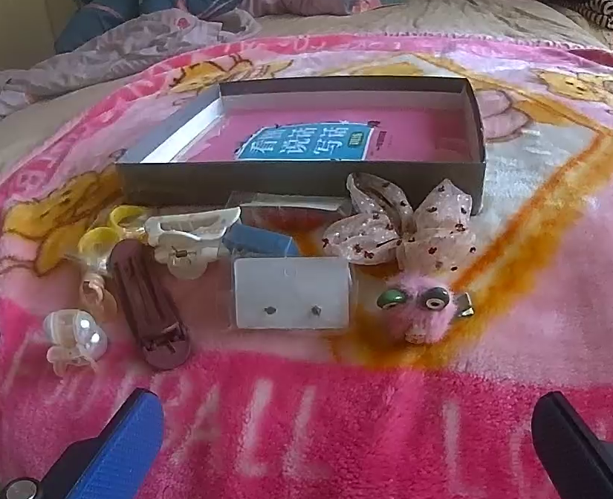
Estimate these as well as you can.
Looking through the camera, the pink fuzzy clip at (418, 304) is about 226 mm away.
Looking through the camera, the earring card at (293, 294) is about 251 mm away.
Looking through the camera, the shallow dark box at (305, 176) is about 326 mm away.
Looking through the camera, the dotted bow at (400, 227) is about 281 mm away.
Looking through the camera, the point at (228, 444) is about 209 mm away.
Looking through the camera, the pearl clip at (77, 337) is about 241 mm away.
